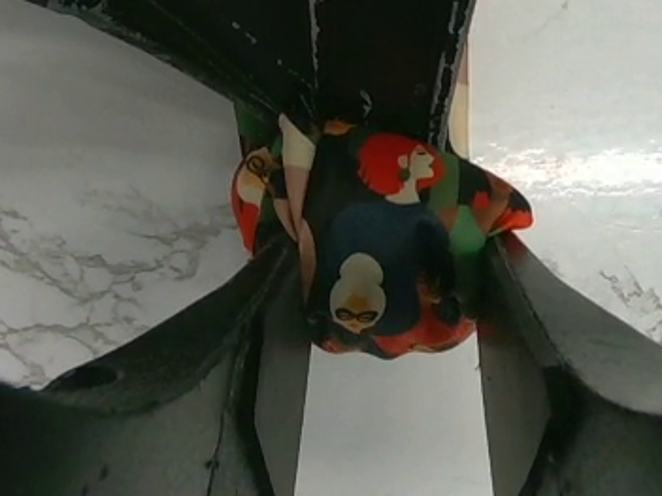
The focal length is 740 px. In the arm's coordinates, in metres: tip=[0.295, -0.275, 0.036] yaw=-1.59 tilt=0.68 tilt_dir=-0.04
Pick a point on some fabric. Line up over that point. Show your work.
Fabric: at (387, 215)
Spot straight below the gripper: (393, 234)
Gap right in the picture ≈ -0.001 m
Gap up in the picture ≈ 0.010 m
Picture right, in the arm's axes = (cos(yaw), sin(yaw)) = (cos(-1.59), sin(-1.59)) = (-0.019, -1.000)
Picture up, in the arm's axes = (-sin(yaw), cos(yaw)) = (1.000, -0.019)
Move = gap right * picture right + gap up * picture up = -0.001 * (-0.019, -1.000) + 0.010 * (1.000, -0.019) = (0.010, 0.001) m
Goal = tip + move = (0.295, -0.275) + (0.010, 0.001) = (0.305, -0.274) m
Length of the move = sqrt(0.010^2 + 0.001^2) = 0.010 m
Lined up to begin with (within 0.02 m)? 0.010 < 0.02, so yes
